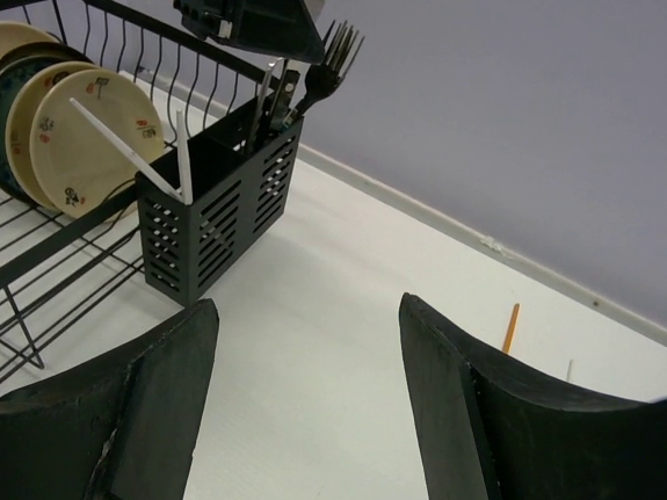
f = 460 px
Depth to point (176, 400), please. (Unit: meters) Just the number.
0.107

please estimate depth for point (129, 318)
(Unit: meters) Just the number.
0.413

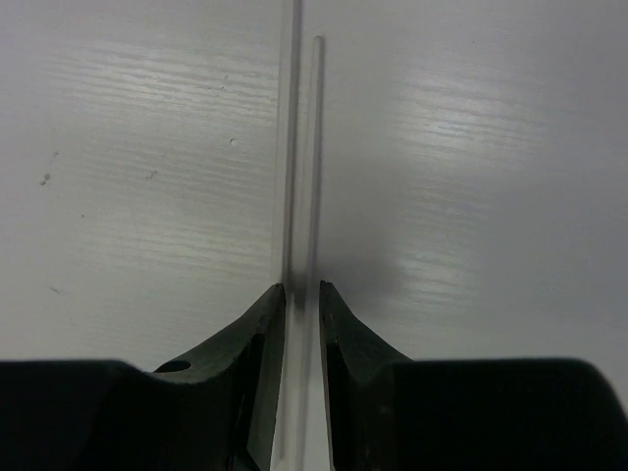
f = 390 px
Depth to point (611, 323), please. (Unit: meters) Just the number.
0.152

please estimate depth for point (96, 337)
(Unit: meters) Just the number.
0.188

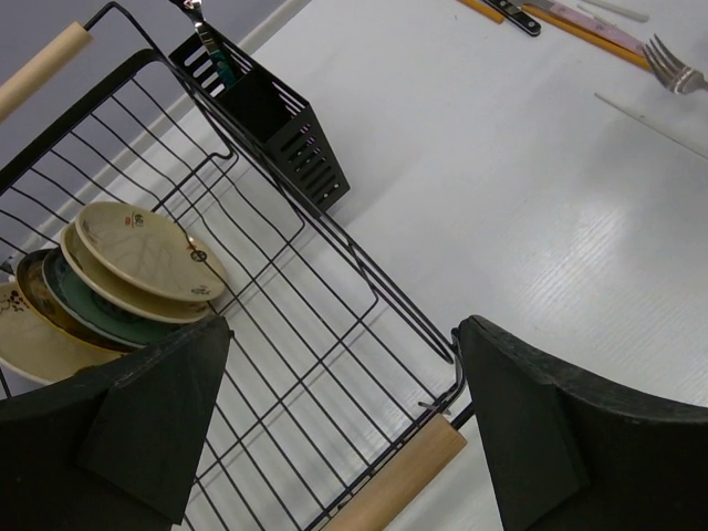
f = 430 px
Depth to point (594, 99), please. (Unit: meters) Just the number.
0.429

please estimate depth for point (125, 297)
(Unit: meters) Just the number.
0.363

